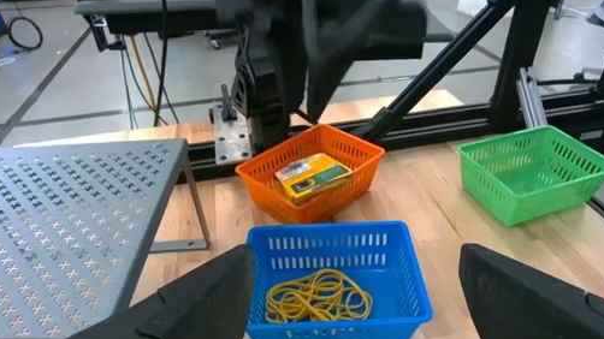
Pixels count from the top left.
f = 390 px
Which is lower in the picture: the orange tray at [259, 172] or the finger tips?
the finger tips
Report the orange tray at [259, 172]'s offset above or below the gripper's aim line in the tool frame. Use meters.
down: 0.088 meters
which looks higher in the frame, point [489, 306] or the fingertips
the fingertips
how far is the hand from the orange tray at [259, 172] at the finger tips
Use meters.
0.384 meters
